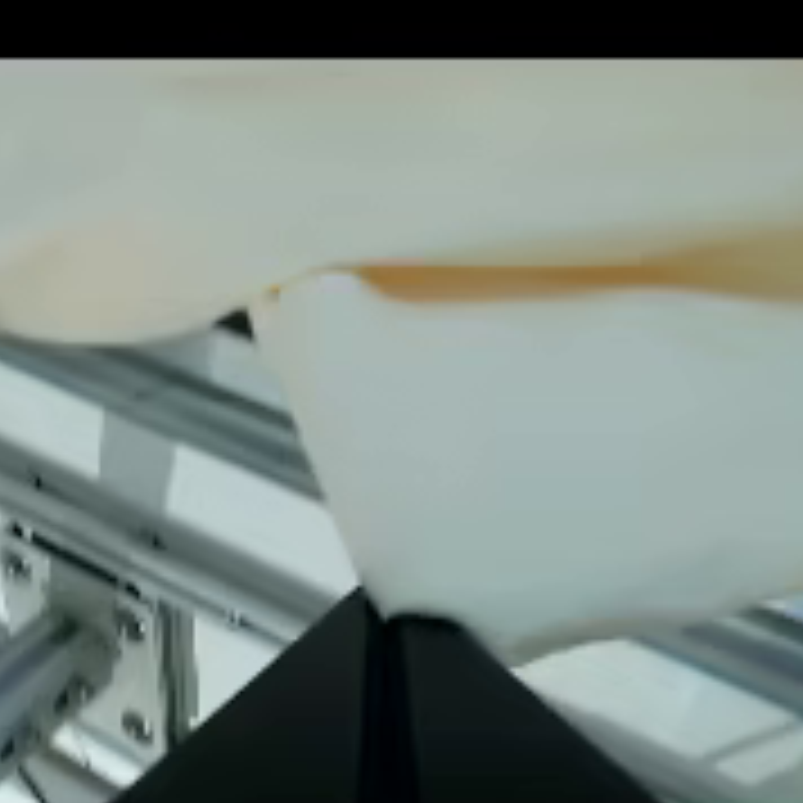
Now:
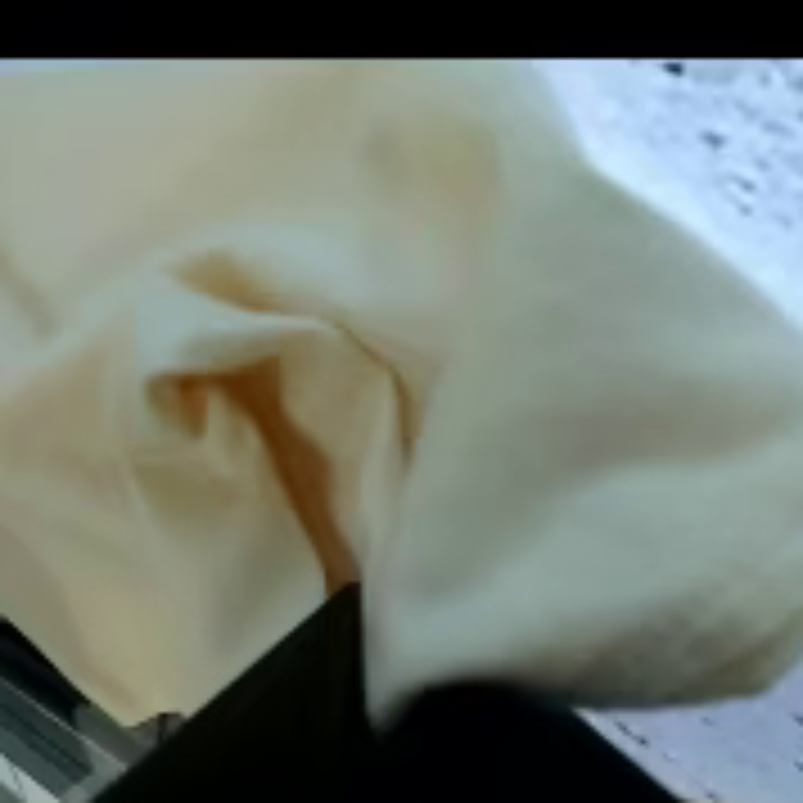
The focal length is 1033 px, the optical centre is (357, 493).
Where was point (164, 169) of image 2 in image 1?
out of view
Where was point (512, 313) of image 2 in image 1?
out of view
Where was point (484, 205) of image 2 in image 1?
out of view
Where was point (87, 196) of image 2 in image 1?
out of view
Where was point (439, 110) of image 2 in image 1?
out of view
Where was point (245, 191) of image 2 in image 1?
out of view
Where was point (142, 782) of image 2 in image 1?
on the gripper
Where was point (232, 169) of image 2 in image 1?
out of view
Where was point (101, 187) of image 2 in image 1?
out of view
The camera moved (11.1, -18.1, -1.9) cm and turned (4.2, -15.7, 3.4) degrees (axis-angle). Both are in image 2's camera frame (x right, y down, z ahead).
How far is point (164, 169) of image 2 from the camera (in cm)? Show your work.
In image 1: out of view, so can't triangulate
Depth ≈ 17.8 cm
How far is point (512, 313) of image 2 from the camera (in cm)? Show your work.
In image 1: out of view, so can't triangulate
Depth ≈ 14.6 cm
